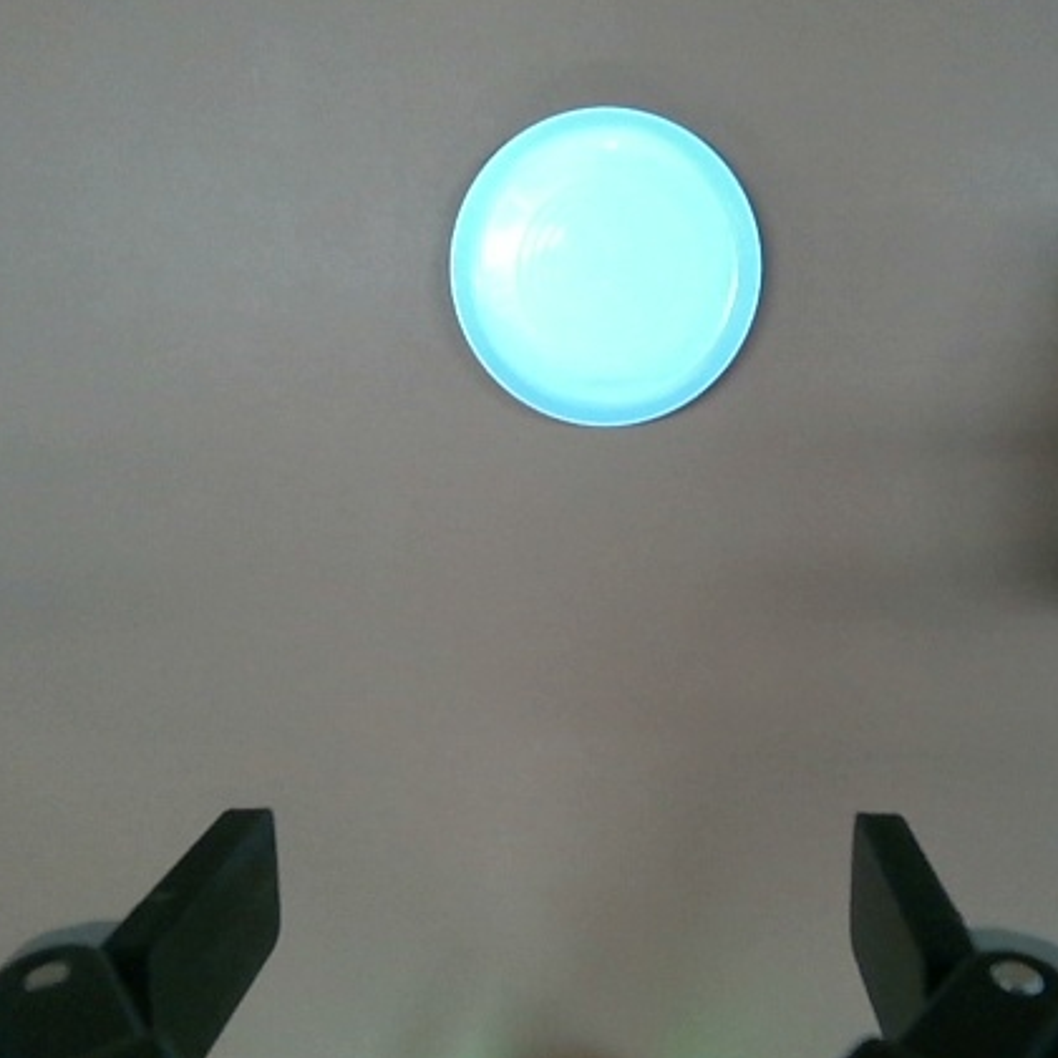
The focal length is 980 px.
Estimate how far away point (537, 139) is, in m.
0.573
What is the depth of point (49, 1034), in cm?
9.4
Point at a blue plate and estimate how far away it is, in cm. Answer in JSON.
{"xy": [603, 255], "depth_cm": 59.0}
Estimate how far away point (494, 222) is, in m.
0.587
